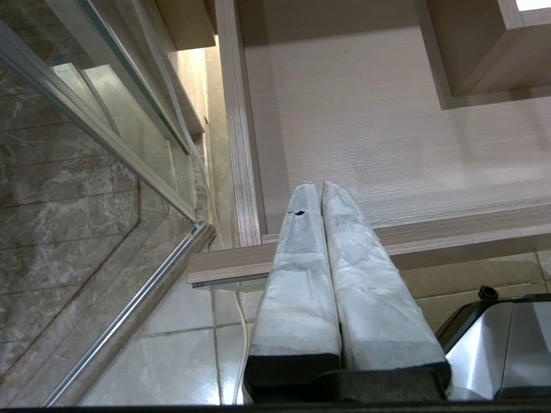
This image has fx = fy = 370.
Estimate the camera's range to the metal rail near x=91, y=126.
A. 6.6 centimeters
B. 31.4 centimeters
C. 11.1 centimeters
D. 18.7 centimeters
B.

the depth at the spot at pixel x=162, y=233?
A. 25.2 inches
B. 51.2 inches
A.

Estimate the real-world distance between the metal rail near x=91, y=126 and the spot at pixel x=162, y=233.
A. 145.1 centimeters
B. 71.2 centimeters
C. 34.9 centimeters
C.

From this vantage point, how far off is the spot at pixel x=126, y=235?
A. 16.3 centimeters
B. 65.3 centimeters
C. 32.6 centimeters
B.

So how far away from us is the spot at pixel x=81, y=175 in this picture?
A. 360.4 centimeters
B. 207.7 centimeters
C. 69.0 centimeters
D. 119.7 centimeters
C.

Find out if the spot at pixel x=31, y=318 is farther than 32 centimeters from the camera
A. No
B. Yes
B.

